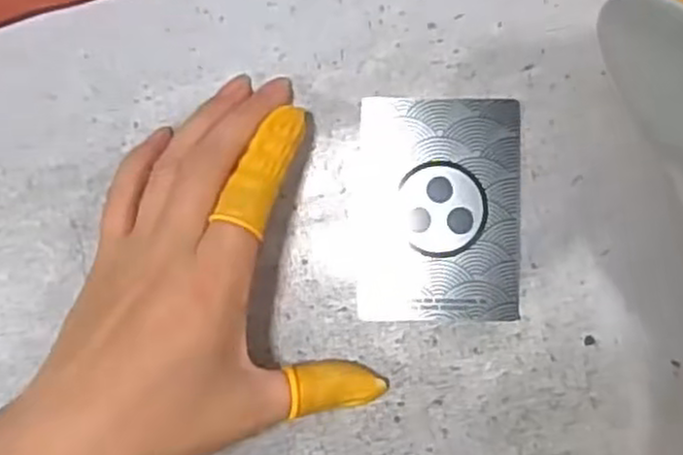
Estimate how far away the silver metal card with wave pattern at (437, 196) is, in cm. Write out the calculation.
Edges: (440, 99), (440, 322)
Actual span ≈ 8.8 cm
Span in the image = 322 - 99 = 223 px
Focal length ≈ 750 px
Depth = focal length · actual span / span in the image = 750 · 8.8 / 223 = 29.6 cm
